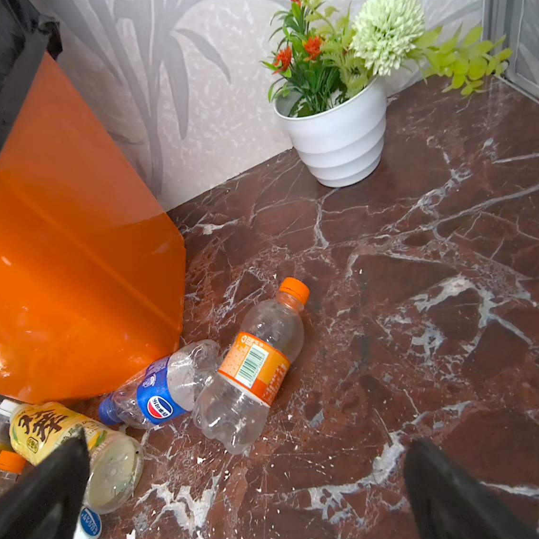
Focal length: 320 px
### Looking down from my wrist, is the crumpled blue-labelled bottle at (162,392) off to my left?
yes

### Looking down from my wrist, is the ribbed white flower pot at (338,134) off to my left?
no

### Distance from the jaw tips to the ribbed white flower pot at (338,134) along the approach axis, in inches? A rough figure will do.
~13 inches

